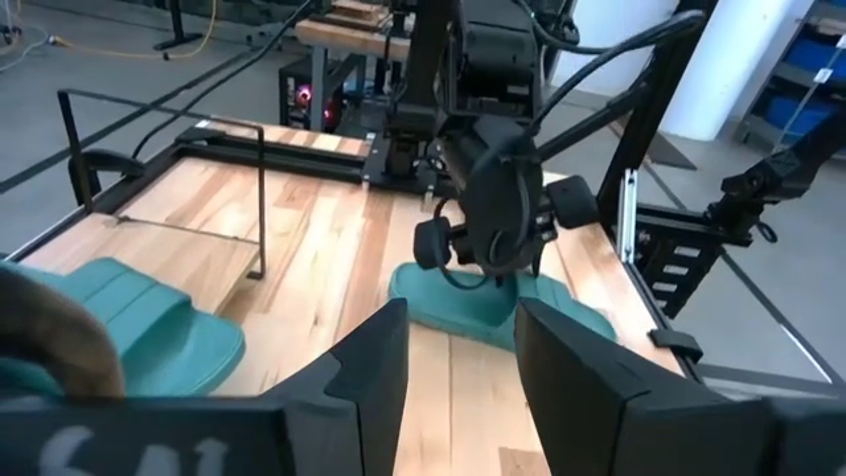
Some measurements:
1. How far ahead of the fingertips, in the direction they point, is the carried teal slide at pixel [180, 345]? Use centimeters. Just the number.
17.7
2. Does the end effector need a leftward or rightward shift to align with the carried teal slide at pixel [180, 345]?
left
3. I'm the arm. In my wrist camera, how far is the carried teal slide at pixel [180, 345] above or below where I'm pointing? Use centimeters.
down: 12.8
